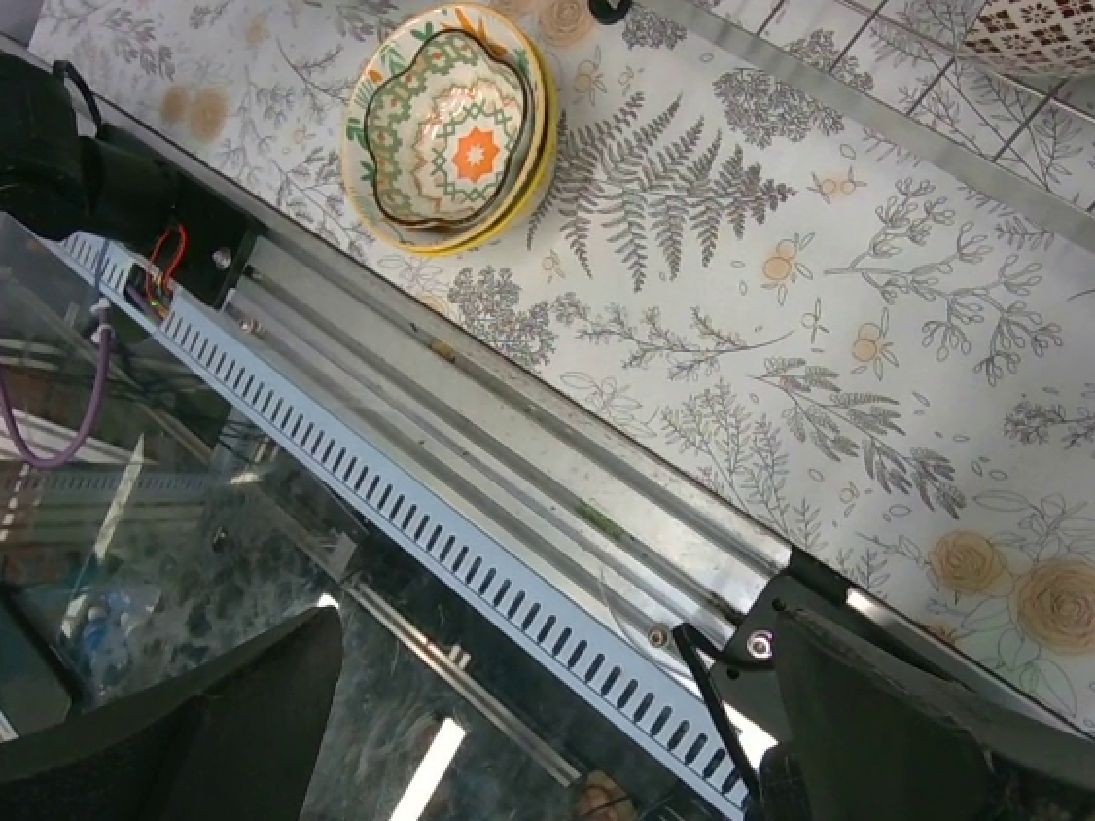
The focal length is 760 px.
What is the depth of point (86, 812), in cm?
7.0
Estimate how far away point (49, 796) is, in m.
0.065
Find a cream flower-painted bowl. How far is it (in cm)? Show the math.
Pixel: (446, 121)
Endpoints: (386, 212), (498, 60)
Span in pixels = sqrt((498 - 386)**2 + (212 - 60)**2) = 189 px
Real span ~ 9.5 cm
Distance from the camera = focal length * real span / span in pixels = 760 * 9.5 / 189 = 38.2 cm
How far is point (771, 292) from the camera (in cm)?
37.1
